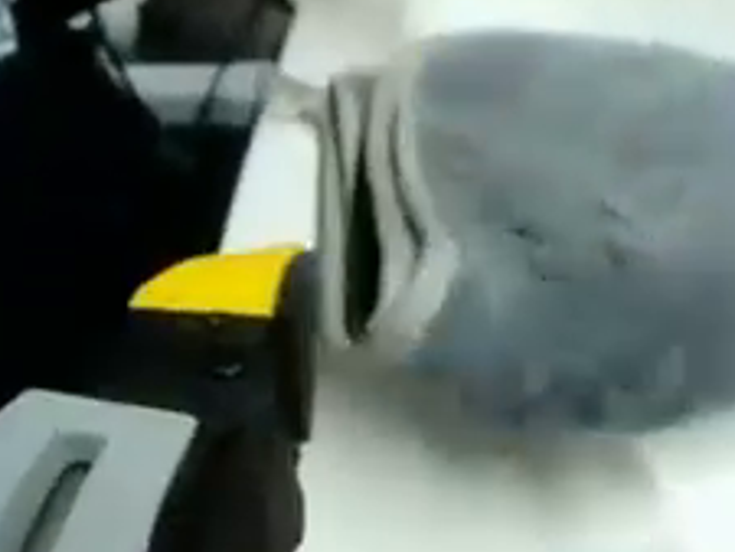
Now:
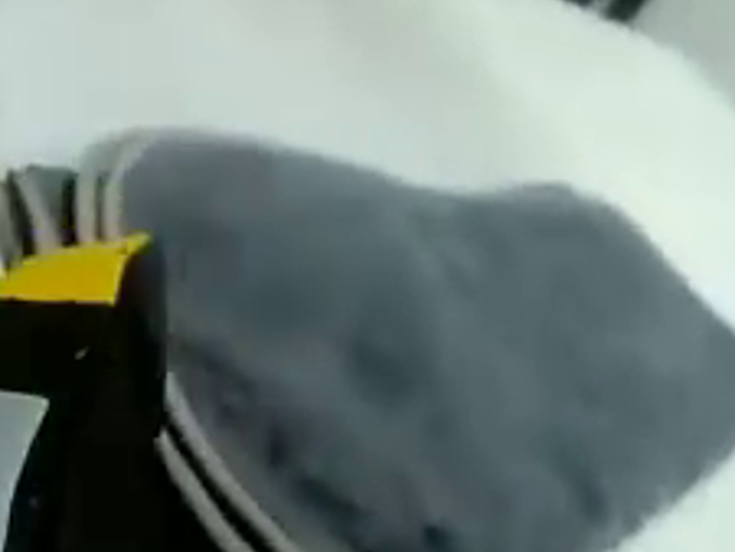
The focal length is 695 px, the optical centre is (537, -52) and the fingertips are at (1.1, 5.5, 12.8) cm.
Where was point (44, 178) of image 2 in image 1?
[358, 87]
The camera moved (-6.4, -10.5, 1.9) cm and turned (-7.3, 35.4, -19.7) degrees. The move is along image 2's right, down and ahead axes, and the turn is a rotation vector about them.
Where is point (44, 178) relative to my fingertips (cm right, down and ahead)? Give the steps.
In image 1: (358, 87)
Lens distortion: too large to triangulate
Depth ≈ 17.0 cm
Right of the camera ≈ -15.6 cm
Down from the camera ≈ 7.3 cm
Offset = (right, down, depth) − fingertips = (-15.6, 7.3, 17.0) − (1.1, 5.5, 12.8) = (-16.7, 1.8, 4.2) cm
If I closed now, would that point be between the fingertips? no
